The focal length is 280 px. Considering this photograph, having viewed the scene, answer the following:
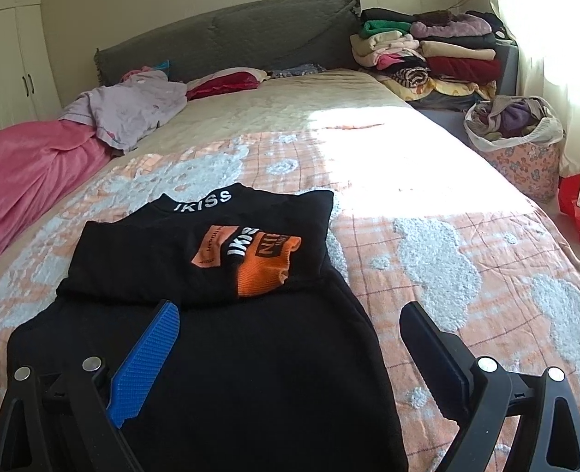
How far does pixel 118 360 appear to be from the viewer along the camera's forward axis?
0.235ft

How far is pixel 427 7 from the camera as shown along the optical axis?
1573 mm

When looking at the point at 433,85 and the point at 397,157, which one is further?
the point at 433,85

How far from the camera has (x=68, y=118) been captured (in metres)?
0.72

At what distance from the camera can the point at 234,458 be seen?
0.510 feet

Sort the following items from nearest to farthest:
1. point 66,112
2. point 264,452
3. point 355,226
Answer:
point 264,452 < point 355,226 < point 66,112

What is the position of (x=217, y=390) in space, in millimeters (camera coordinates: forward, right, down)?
(196, -57, 123)

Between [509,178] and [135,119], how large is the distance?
67.08 inches

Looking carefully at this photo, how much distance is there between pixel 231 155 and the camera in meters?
0.61

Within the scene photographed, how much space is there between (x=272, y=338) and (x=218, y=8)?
2.40 meters

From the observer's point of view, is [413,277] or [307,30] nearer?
[413,277]

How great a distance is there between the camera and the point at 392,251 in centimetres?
30.1

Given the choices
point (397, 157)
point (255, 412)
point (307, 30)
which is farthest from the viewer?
point (307, 30)

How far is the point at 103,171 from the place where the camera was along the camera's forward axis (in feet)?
2.42

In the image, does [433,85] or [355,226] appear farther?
[433,85]

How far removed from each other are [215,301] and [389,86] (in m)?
1.54

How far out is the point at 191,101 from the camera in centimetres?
144.3

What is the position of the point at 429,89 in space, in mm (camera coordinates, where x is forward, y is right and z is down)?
(1280, 773, -800)

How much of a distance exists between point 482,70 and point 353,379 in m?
1.79

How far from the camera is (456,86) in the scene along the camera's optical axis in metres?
1.26

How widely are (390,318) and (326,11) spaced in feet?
6.92

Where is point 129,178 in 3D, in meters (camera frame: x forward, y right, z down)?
(0.607, -0.392, -0.137)

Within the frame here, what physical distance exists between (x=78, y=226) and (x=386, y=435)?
611mm
